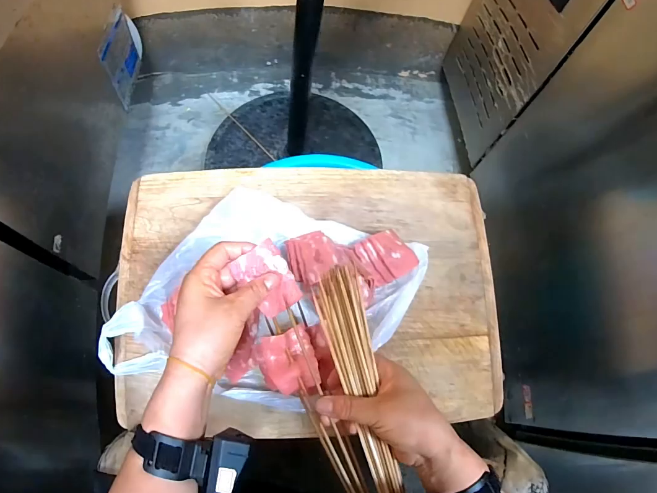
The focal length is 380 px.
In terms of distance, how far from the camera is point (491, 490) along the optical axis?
0.840 ft

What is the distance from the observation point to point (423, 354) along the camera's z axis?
0.444m

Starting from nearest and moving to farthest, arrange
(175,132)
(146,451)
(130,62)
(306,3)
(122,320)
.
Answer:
(146,451), (122,320), (306,3), (130,62), (175,132)

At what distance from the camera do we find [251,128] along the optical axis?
886mm

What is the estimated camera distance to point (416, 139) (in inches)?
39.84

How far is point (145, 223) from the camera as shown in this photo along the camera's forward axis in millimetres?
458

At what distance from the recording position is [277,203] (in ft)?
1.557

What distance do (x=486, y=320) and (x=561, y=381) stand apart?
9.21 inches

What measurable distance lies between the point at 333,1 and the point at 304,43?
1.301 feet

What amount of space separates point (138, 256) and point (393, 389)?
34.3 centimetres

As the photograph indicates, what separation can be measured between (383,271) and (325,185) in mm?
136

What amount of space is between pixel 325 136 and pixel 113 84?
20.39 inches

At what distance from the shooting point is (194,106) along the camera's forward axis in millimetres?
939

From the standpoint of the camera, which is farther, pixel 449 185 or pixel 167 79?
pixel 167 79

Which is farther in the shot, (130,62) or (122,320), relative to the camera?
(130,62)

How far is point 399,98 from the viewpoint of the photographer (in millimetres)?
1038

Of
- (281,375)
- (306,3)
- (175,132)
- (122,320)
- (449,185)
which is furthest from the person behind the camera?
(175,132)

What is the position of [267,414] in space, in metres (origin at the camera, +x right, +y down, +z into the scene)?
(-0.071, 0.192, 0.404)

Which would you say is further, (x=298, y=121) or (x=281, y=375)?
(x=298, y=121)

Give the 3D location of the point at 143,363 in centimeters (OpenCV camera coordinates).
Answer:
(-21.8, 13.4, 39.5)

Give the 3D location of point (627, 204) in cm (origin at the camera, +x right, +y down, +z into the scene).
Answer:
(50.8, -8.2, 50.0)

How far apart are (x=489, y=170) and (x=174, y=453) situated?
747 millimetres

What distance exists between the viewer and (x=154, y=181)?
47.8 cm
